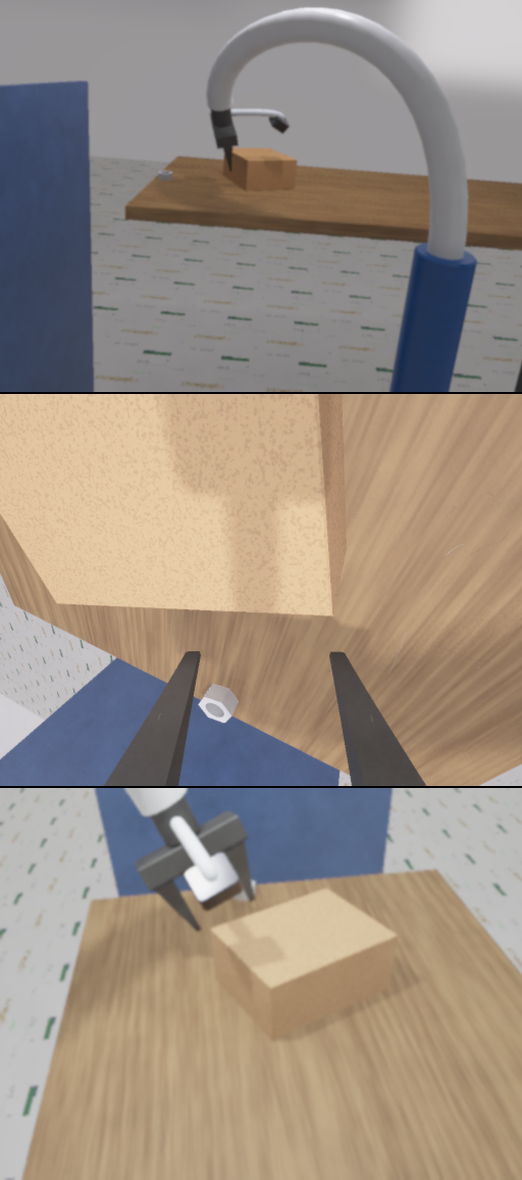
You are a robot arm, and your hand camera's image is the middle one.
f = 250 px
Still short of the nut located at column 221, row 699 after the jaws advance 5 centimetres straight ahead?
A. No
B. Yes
A. No
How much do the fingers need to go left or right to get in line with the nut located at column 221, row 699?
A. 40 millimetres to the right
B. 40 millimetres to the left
B. 40 millimetres to the left
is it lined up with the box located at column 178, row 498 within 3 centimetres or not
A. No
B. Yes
A. No
